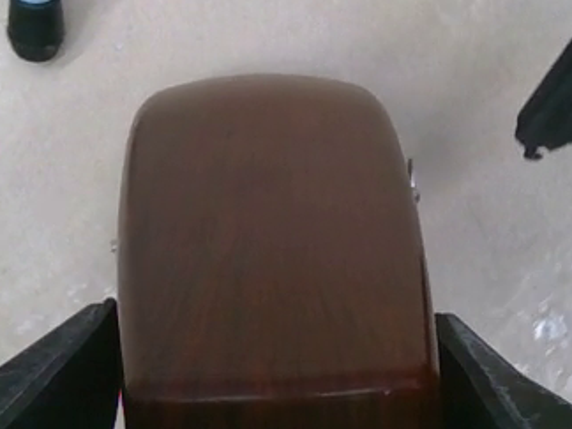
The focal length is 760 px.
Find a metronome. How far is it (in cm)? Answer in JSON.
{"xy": [278, 316], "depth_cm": 11.4}
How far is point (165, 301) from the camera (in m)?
0.116
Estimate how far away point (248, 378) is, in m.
0.107
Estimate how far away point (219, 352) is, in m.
0.110
